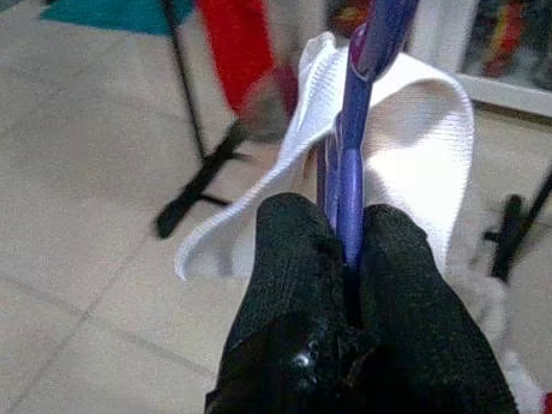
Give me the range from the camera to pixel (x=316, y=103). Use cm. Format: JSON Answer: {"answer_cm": 11.5}
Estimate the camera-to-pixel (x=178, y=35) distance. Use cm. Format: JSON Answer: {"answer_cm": 77.9}
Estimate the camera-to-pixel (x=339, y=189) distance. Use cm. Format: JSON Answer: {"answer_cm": 8.9}
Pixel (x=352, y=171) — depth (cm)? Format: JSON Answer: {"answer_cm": 8.9}
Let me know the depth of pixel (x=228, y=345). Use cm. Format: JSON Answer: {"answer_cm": 7.2}
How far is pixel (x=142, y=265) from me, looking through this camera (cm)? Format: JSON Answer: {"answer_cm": 91.1}
